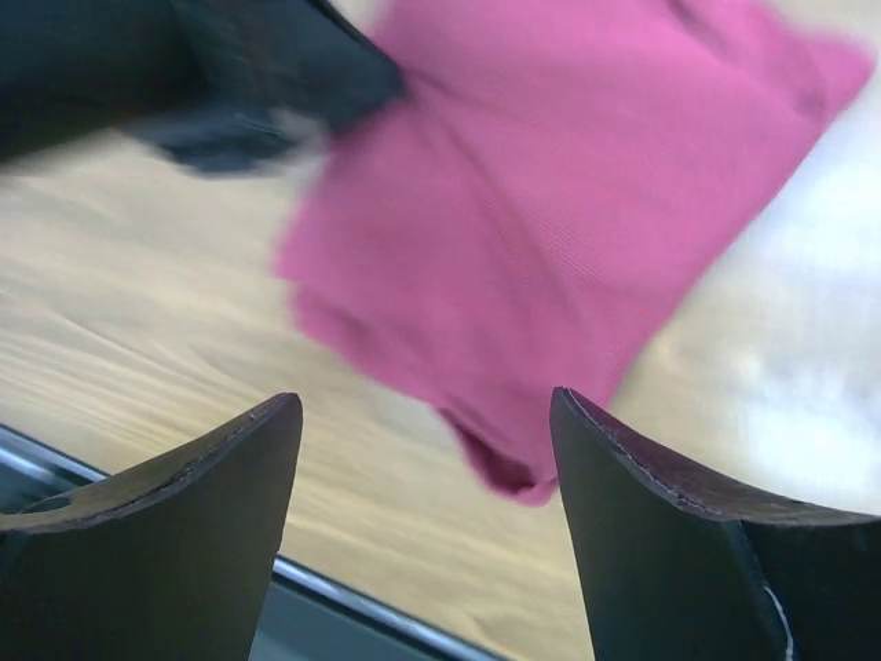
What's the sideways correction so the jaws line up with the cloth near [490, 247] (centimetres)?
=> 2.8 centimetres right
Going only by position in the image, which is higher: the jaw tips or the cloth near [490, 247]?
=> the cloth near [490, 247]
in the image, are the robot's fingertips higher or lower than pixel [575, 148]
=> lower
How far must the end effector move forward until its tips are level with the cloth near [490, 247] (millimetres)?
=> ~112 millimetres
